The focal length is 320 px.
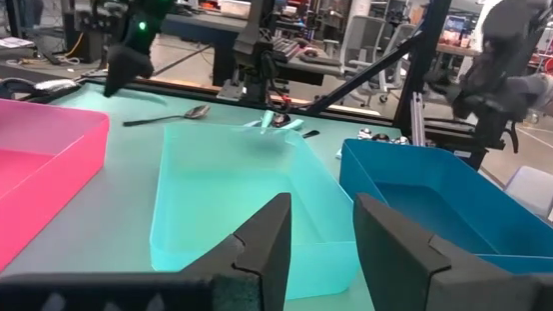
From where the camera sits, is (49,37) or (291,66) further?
(49,37)

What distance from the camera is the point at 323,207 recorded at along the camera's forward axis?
1.247 feet

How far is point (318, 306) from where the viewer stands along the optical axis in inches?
11.38

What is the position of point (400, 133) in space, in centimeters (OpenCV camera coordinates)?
(29.8, -5.3, 75.6)

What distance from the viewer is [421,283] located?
0.060 metres

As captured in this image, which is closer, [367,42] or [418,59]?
[418,59]

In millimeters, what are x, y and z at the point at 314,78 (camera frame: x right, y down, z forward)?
(140, -277, 1157)

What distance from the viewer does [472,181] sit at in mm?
447

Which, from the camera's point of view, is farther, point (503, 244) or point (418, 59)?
point (418, 59)

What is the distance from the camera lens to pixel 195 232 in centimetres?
35.2

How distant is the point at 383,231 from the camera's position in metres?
0.078

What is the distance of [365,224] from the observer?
0.297 feet

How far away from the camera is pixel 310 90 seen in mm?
1165

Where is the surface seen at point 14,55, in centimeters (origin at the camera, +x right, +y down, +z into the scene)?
(-277.0, -106.0, 353.2)

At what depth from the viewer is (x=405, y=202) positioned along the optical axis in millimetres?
480

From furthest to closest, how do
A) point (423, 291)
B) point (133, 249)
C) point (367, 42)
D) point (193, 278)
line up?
1. point (367, 42)
2. point (133, 249)
3. point (423, 291)
4. point (193, 278)

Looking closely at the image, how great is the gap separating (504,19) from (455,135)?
399mm

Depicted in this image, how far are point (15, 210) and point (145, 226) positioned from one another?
0.111 m

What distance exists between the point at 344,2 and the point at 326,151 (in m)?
3.394

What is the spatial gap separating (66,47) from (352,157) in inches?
161.87

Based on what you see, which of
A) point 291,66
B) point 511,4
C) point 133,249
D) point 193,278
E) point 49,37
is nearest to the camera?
point 193,278

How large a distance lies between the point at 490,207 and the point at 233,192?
1.119 ft

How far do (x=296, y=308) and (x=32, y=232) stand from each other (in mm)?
248
